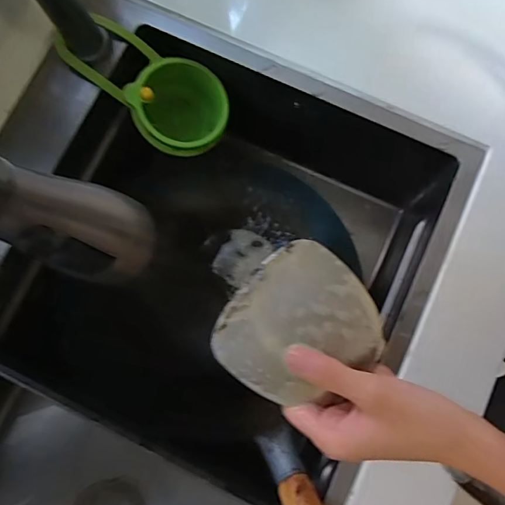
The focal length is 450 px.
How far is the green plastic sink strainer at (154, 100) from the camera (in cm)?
52.8
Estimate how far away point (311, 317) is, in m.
0.281
